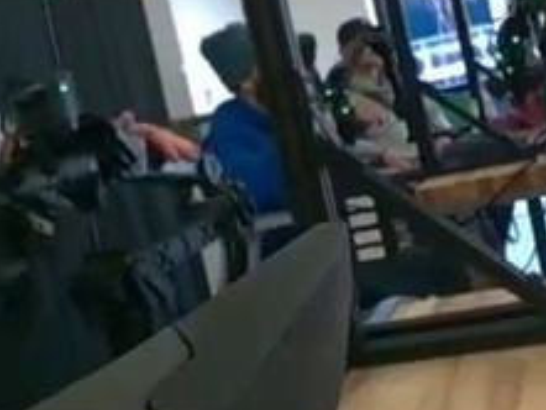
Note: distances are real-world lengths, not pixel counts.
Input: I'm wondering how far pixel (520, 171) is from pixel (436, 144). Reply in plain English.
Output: Pixel (520, 171) lies at a distance from pixel (436, 144) of about 34 cm.
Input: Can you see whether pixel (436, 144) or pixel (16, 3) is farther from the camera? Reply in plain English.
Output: Of pixel (436, 144) and pixel (16, 3), the one farther from the camera is pixel (16, 3).
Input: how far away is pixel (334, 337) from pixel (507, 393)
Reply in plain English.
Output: Pixel (507, 393) and pixel (334, 337) are 61 cm apart.
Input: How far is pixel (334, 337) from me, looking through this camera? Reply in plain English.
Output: The camera is separated from pixel (334, 337) by 10 cm.
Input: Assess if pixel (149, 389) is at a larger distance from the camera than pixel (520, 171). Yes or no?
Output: No
